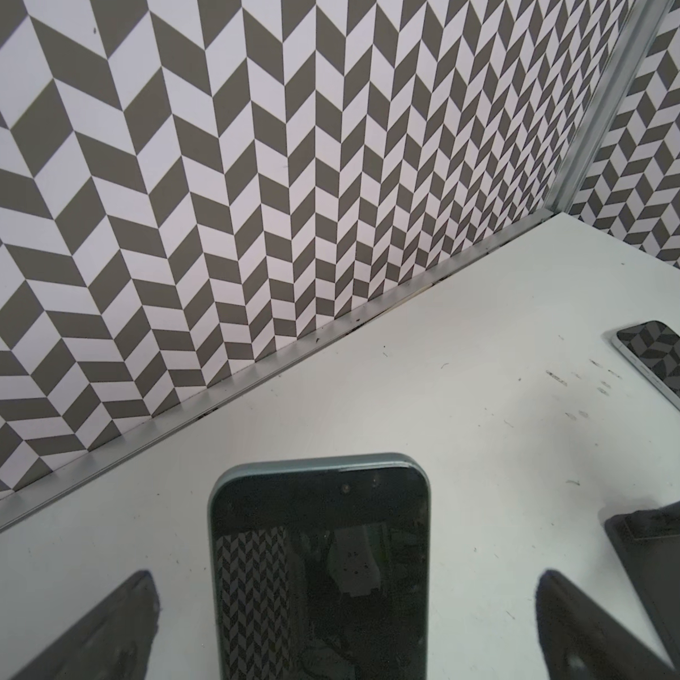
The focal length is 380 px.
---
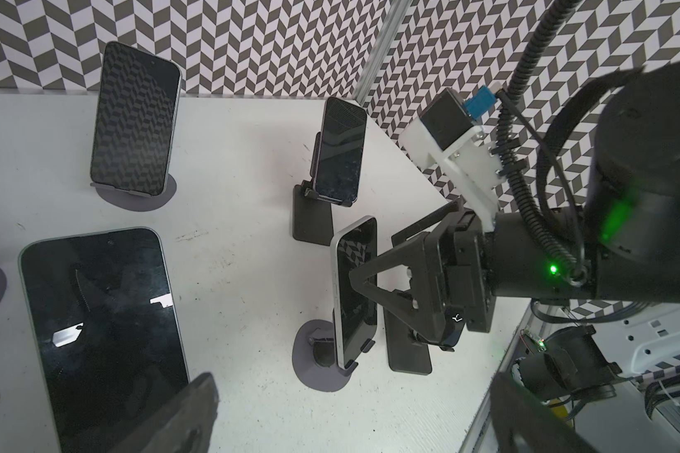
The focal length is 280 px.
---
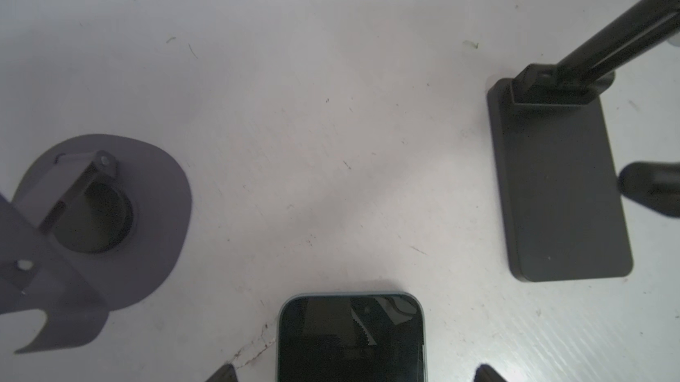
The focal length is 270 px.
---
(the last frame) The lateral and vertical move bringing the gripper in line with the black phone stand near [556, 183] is 13 centimetres right and 3 centimetres up.
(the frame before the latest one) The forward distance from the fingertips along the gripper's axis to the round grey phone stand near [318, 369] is 17 centimetres.
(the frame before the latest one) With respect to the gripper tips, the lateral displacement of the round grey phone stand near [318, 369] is 3 centimetres left.
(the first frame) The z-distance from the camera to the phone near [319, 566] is 13 centimetres.
